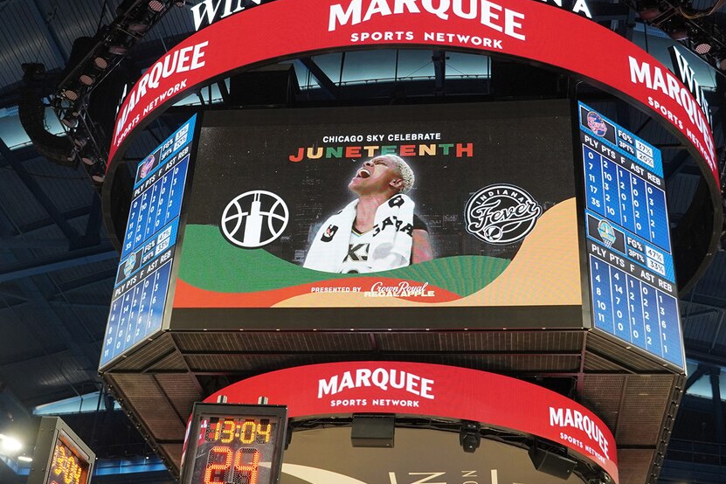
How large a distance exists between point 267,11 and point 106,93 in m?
4.17

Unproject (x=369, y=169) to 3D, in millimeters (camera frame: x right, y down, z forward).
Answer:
(66, -782, 11195)

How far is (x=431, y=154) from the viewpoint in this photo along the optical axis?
36.9ft

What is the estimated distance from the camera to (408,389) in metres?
10.1

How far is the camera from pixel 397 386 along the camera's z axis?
10.1 m

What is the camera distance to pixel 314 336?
10.3 meters

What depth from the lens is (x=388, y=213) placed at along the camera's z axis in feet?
35.5

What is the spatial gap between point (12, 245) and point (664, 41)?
466 inches

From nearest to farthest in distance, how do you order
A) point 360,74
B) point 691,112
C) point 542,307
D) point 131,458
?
point 542,307 → point 691,112 → point 360,74 → point 131,458

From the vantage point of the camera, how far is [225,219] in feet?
36.3

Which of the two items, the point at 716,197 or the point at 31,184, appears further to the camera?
the point at 31,184

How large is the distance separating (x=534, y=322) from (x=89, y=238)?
10.6 m

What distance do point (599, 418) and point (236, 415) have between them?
5312 mm

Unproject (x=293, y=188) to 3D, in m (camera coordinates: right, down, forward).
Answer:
(-0.75, -0.58, 11.19)

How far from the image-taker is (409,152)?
11.3 meters

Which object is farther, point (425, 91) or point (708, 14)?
point (425, 91)

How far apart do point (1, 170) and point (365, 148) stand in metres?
11.1

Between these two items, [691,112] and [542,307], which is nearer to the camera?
[542,307]

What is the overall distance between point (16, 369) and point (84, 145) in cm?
1390

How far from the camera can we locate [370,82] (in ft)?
58.9

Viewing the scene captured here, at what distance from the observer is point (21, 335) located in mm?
24767

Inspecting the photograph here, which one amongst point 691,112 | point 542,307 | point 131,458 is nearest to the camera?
point 542,307

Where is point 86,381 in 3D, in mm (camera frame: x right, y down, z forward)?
(-7253, 3649, 26837)
